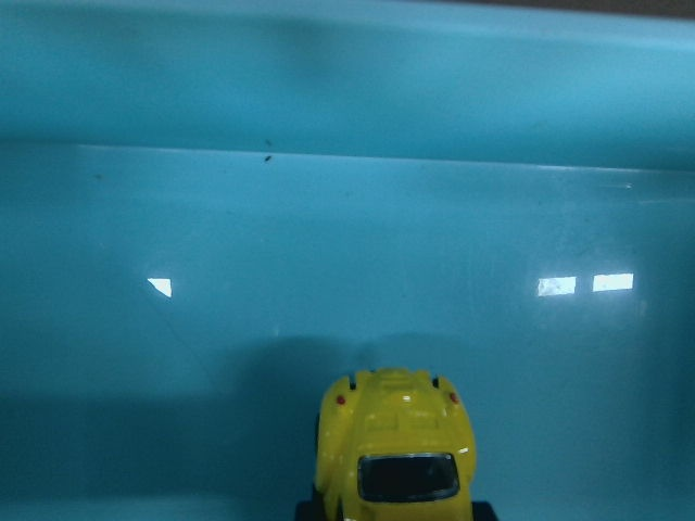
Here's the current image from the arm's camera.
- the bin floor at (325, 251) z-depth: 0.18 metres.
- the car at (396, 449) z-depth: 0.13 metres.
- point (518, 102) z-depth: 0.12 metres.
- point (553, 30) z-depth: 0.09 metres.
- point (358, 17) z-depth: 0.08 metres.
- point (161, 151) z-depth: 0.18 metres.
